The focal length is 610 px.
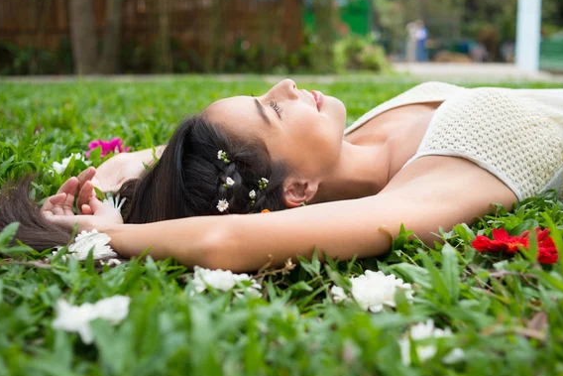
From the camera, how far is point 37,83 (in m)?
7.50

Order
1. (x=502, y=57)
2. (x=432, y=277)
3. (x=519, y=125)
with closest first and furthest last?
(x=432, y=277), (x=519, y=125), (x=502, y=57)

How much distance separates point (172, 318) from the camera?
1.04m

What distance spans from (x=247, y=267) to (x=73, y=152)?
1443 mm

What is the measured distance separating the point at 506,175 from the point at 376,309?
0.80m

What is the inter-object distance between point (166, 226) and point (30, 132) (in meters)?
1.55

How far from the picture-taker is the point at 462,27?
37049mm

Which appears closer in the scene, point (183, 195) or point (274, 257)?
point (274, 257)

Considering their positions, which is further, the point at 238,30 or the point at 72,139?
the point at 238,30

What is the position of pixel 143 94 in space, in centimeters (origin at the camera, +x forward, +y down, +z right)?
(549, -83, -123)

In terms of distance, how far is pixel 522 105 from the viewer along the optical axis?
201cm

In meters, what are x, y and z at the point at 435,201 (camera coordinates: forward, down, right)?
(1.66, 0.04, 0.42)

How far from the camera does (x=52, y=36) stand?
39.1ft

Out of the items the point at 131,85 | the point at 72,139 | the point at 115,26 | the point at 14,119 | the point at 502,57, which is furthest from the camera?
the point at 502,57

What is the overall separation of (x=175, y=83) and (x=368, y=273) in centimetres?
597

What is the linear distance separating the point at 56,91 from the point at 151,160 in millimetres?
4028

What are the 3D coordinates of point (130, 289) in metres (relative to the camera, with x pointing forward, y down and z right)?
(1.26, 0.21, -0.31)

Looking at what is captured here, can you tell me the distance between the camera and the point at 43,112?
3934 mm

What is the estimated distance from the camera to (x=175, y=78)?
858 centimetres

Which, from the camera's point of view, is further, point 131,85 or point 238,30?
point 238,30

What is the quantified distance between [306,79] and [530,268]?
8163 mm

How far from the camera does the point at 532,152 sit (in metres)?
1.89

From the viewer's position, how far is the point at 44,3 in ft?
37.2
